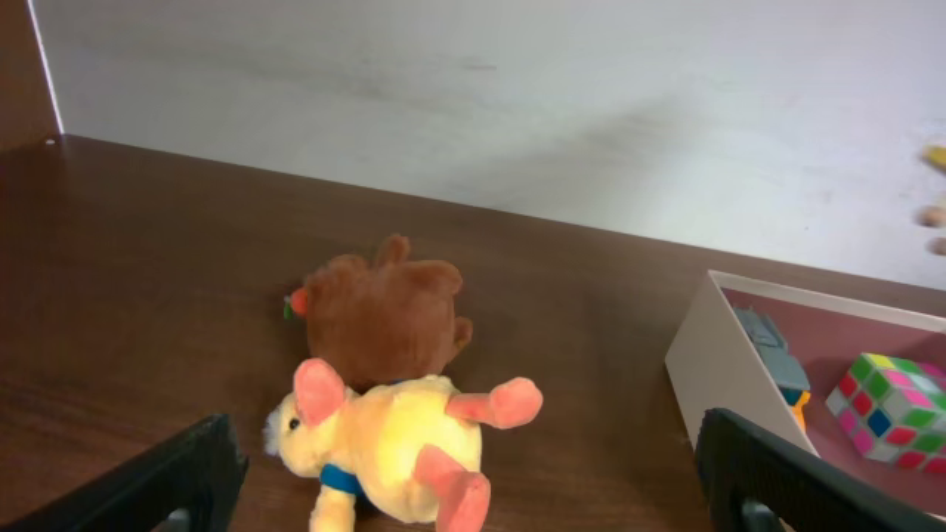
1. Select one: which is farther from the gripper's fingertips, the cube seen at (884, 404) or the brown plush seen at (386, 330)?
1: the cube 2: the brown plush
1
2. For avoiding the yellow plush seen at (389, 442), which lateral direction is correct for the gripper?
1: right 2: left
1
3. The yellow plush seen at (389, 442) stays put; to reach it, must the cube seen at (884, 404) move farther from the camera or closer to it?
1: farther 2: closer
2
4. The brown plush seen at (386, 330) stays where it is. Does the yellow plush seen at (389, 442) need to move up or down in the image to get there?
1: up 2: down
1
